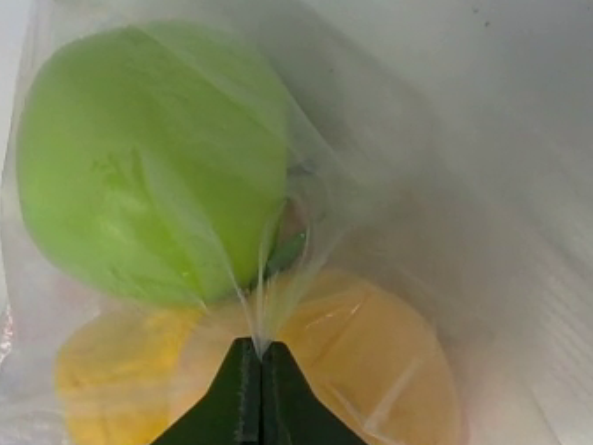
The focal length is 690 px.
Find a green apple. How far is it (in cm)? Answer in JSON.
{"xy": [150, 146], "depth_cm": 16.6}
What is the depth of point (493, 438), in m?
0.209
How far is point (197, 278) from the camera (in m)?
0.168
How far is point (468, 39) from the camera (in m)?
0.175
